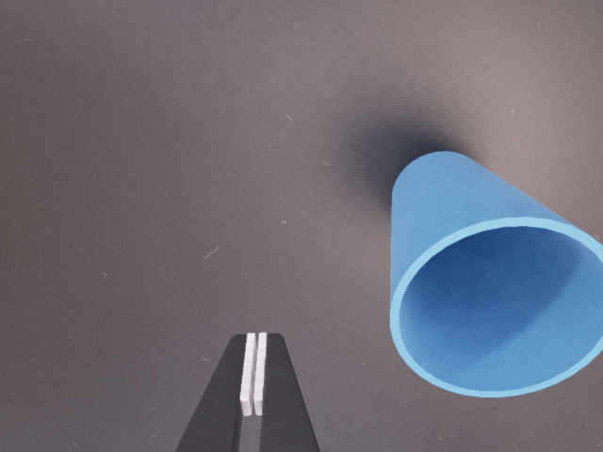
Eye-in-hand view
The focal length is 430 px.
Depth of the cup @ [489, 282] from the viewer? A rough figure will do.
Roughly 8 inches.
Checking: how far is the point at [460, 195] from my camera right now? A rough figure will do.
Roughly 6 inches.
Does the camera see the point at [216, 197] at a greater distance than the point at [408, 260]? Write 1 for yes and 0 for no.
1
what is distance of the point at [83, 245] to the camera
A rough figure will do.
Roughly 11 inches.
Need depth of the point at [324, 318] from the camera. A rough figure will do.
Roughly 11 inches.
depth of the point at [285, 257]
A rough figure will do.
Roughly 11 inches.
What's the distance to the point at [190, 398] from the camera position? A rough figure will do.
Roughly 13 inches.
